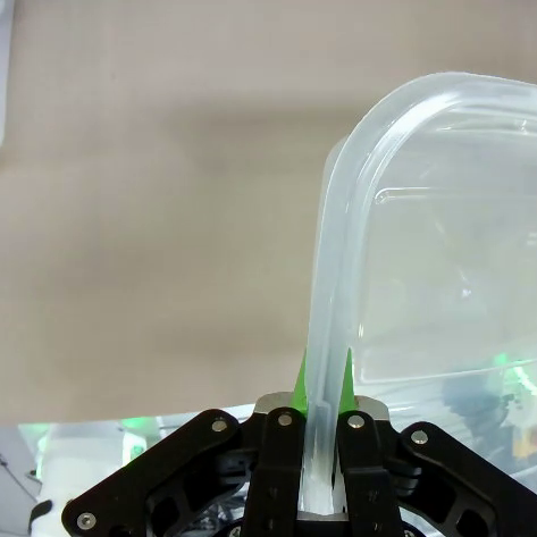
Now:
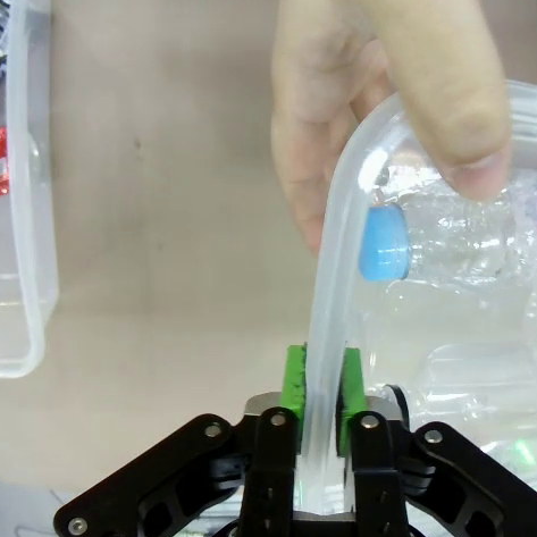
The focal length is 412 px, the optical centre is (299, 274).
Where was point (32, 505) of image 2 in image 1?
[3, 504]
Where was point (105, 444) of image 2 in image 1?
[45, 343]
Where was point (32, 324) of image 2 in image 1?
out of view
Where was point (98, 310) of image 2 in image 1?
[42, 156]
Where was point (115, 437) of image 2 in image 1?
[56, 331]
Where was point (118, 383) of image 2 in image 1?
[59, 251]
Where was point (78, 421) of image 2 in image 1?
[15, 313]
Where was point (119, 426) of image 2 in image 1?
[61, 314]
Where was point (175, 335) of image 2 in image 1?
[125, 179]
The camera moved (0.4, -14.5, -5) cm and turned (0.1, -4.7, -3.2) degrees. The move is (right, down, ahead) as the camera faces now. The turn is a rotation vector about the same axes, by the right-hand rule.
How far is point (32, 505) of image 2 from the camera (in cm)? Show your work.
Same point in image 1: (3, 504)
Lens distortion: too large to triangulate
Estimated depth ≈ 148.2 cm
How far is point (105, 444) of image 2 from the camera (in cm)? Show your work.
Same point in image 1: (45, 343)
Lens distortion: too large to triangulate
Estimated depth ≈ 42.1 cm
